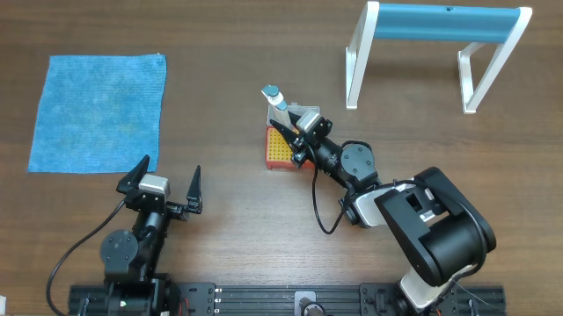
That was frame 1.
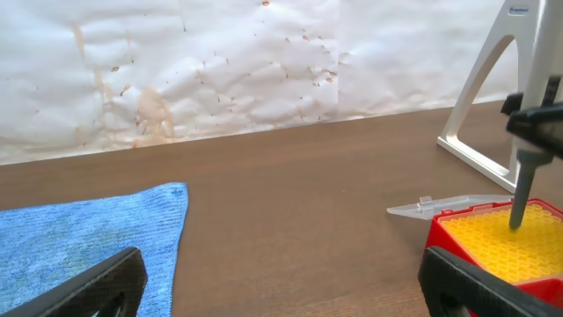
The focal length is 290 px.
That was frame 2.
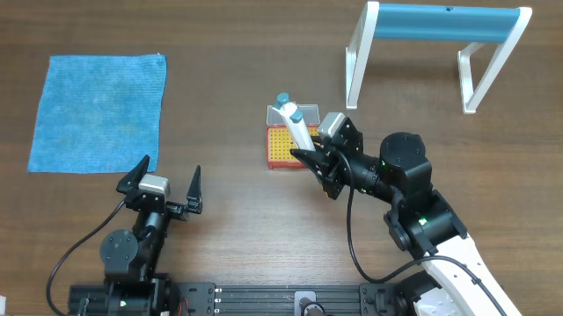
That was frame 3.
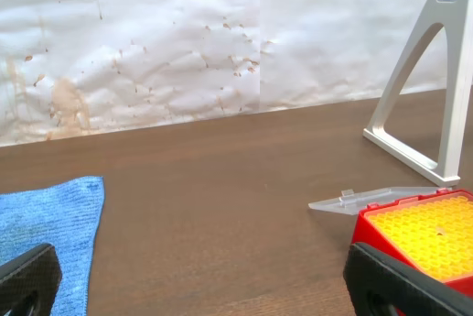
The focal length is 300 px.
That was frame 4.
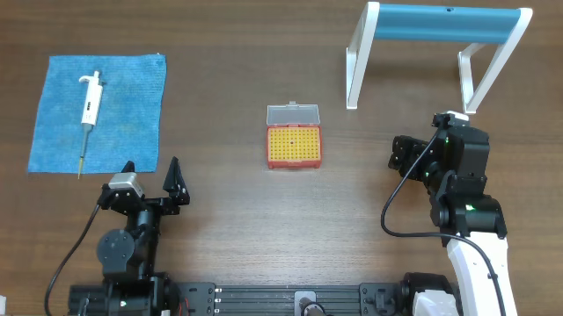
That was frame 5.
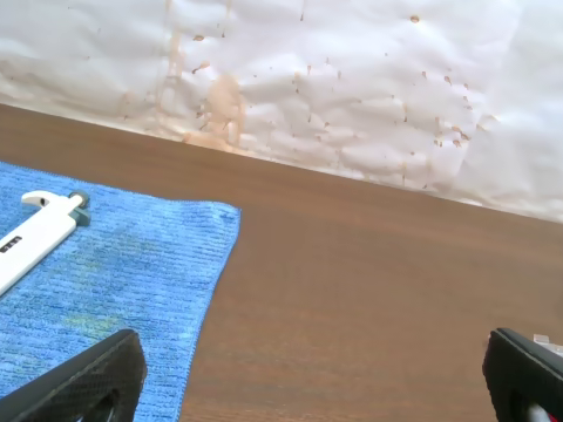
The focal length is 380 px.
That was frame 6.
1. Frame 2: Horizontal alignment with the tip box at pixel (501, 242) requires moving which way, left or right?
right
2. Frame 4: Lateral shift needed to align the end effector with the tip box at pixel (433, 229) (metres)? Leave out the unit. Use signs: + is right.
0.200
